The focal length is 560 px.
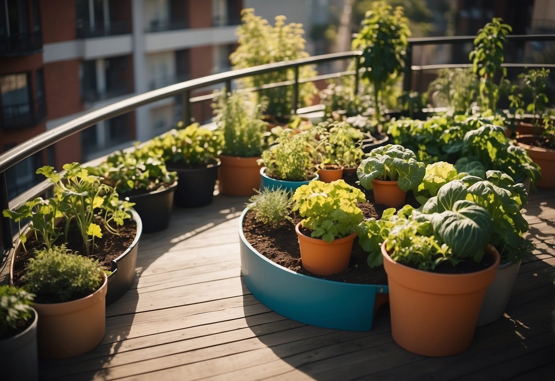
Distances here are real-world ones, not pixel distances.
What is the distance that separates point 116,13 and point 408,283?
22.6 m

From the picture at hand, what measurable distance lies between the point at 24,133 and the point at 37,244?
17857 millimetres

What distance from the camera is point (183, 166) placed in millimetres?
4293

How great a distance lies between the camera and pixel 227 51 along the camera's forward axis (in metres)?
27.9

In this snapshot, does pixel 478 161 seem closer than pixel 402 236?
No

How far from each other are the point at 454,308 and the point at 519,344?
46 centimetres

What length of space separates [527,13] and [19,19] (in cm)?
1577

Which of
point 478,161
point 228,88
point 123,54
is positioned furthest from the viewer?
point 123,54

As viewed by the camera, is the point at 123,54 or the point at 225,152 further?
the point at 123,54

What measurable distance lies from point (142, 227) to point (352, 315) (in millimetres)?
1483

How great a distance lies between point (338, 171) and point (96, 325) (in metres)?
1.89

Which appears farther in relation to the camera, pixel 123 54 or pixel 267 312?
pixel 123 54

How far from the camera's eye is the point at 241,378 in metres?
2.35

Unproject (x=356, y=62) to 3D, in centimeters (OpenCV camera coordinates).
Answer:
(85, -137, 602)

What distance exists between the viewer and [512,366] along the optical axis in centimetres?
240

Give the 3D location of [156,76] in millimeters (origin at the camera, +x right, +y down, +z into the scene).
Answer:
(-5326, -4994, 24578)

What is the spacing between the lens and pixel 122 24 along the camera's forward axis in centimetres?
2247

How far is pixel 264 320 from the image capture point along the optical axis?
2.80 metres

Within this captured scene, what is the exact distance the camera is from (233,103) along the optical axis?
449 cm

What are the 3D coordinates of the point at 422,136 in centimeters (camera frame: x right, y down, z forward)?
(105, -39, 407)

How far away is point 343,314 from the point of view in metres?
2.67

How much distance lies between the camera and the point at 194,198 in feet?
14.1

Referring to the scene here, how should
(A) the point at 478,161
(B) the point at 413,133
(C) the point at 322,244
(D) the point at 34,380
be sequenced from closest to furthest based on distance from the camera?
1. (D) the point at 34,380
2. (C) the point at 322,244
3. (A) the point at 478,161
4. (B) the point at 413,133
